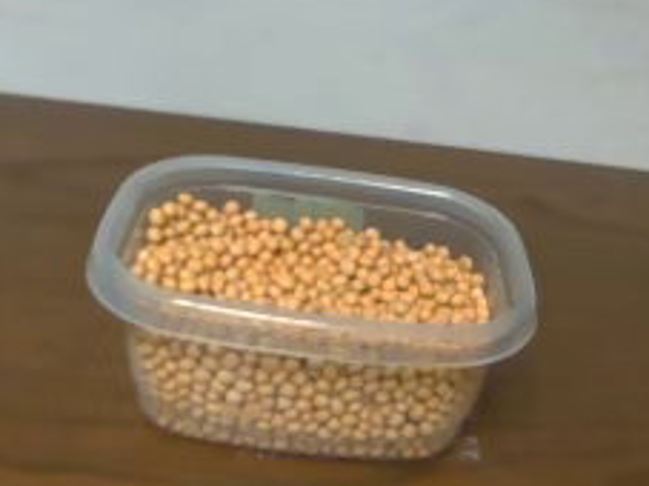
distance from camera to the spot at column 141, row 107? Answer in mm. 612
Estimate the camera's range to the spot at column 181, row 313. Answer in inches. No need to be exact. 12
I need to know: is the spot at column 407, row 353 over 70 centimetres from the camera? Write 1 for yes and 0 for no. 0
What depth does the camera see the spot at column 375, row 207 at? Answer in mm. 394
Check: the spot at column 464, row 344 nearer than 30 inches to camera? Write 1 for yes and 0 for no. 1
